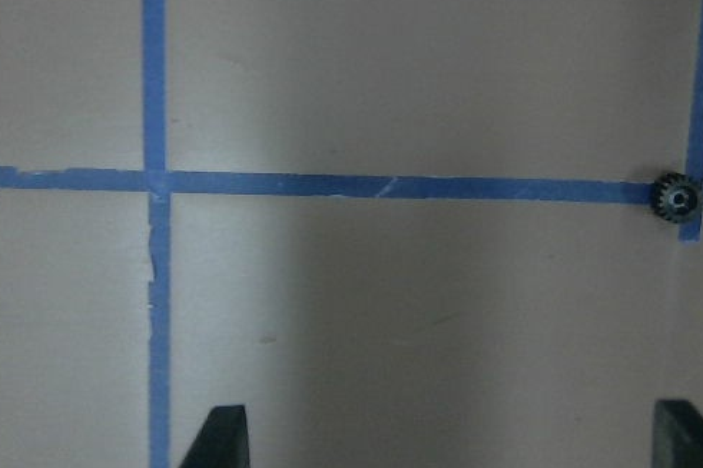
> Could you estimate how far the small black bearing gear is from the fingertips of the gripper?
About 18.4 centimetres.
